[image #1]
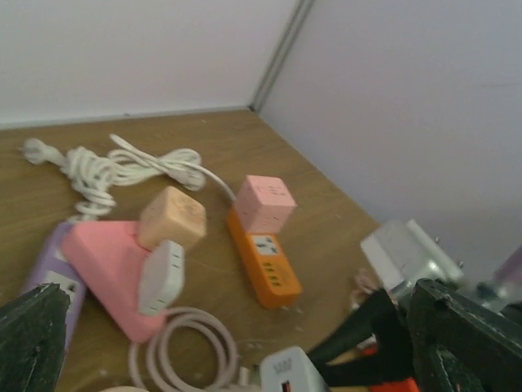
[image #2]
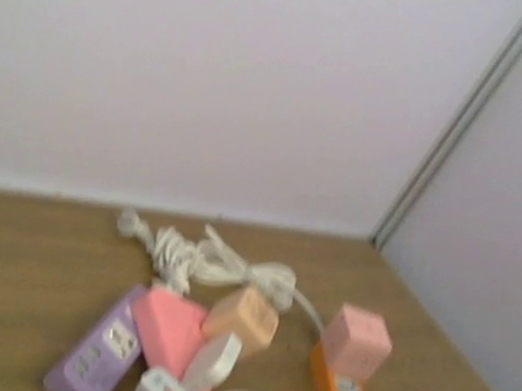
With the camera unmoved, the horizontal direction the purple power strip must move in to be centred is right.
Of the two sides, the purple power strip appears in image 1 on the left.
